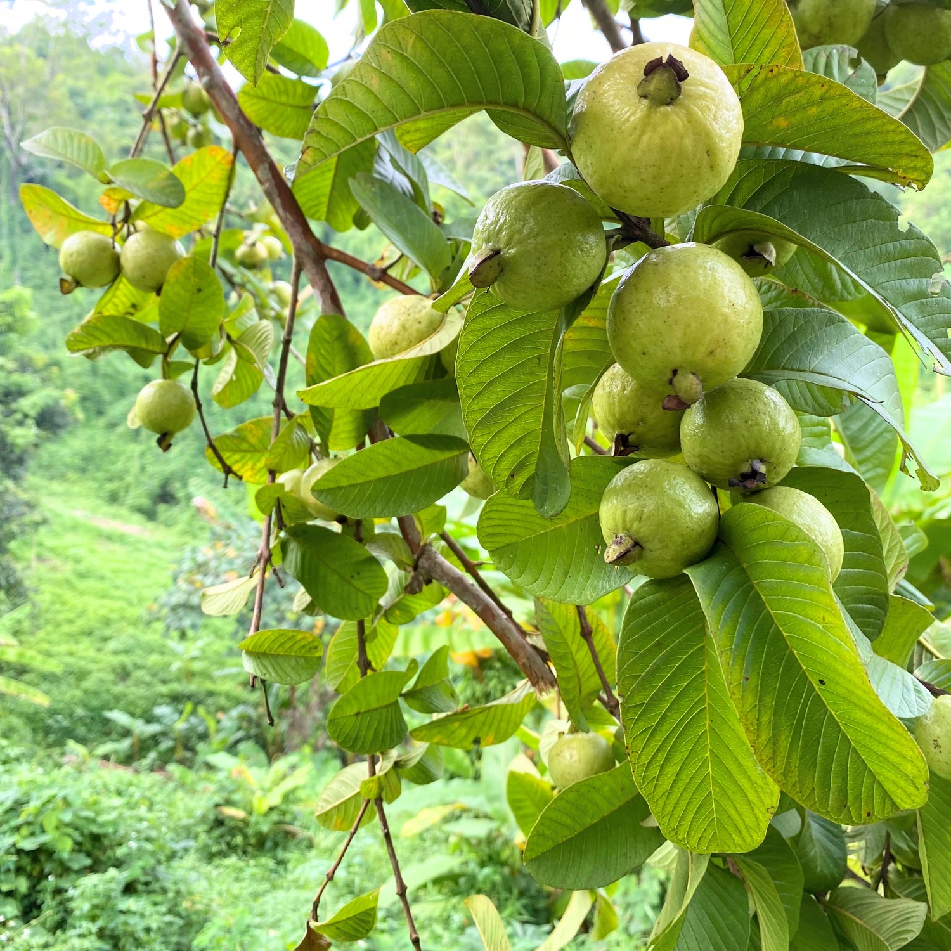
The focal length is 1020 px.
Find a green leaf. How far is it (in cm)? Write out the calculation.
Pixel: (802, 674)
Edge pixels: (724, 515), (873, 820)
Span in the image = sqrt((873 - 724)^2 + (820 - 515)^2) = 339 px
Real span ≈ 12.0 cm
Depth = focal length * real span / span in the image = 1020 * 12.0 / 339 = 36.1 cm
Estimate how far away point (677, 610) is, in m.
0.394
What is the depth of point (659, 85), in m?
0.328
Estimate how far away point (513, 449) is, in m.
0.405
